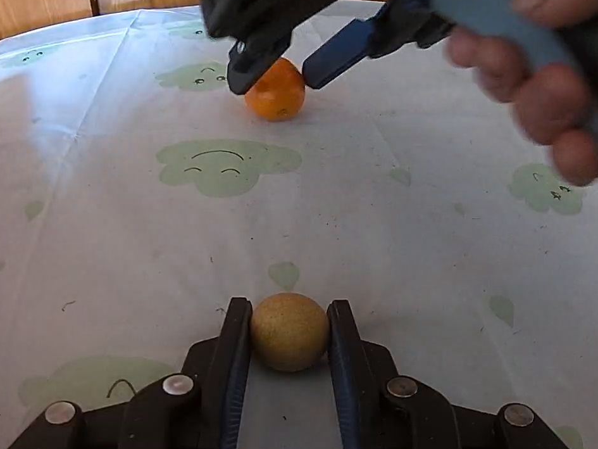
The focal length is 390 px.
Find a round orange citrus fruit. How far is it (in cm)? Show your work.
Position in the image: (274, 98)
Edges: (259, 115), (300, 72)
Apparent size = √((300 - 259)² + (115 - 72)²) = 59 px
Physical size ≈ 3.2 cm
Depth = focal length × physical size / apparent size = 390 × 3.2 / 59 = 21.2 cm
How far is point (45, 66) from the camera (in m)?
0.26
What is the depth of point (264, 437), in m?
0.10
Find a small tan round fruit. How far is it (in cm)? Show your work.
Position in the image: (288, 323)
Edges: (283, 293), (296, 371)
Apparent size = √((296 - 283)² + (371 - 293)²) = 79 px
Physical size ≈ 2.3 cm
Depth = focal length × physical size / apparent size = 390 × 2.3 / 79 = 11.4 cm
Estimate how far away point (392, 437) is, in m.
0.06
